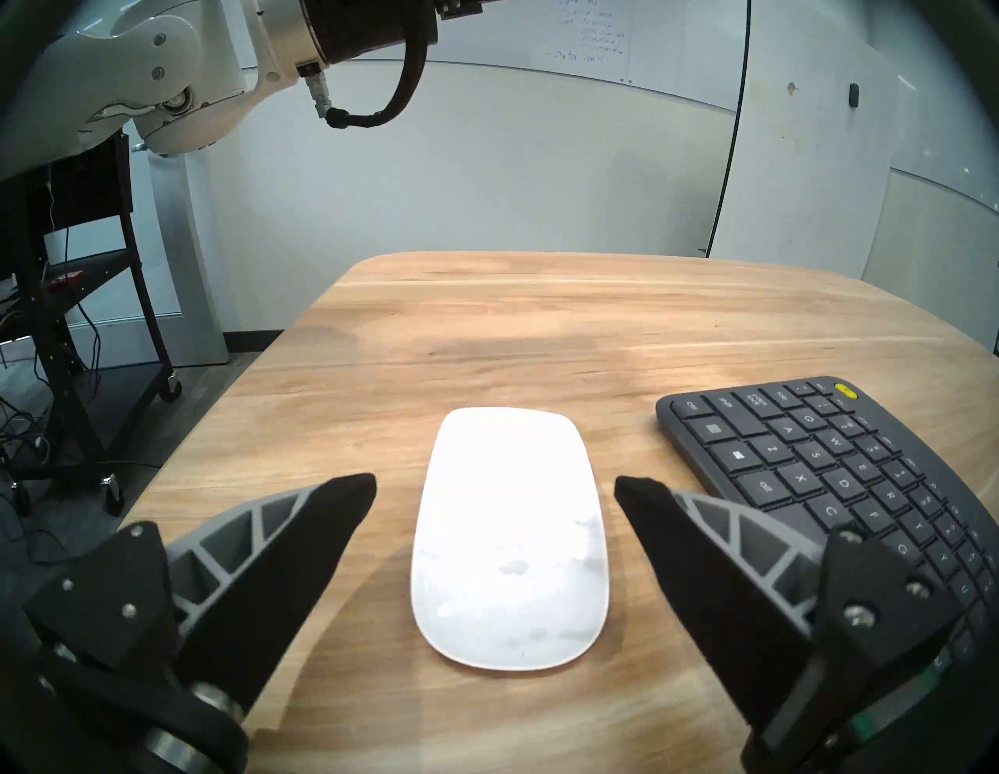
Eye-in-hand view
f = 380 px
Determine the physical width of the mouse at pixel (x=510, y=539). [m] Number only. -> 0.061
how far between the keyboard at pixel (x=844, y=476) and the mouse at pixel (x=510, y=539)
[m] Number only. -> 0.140
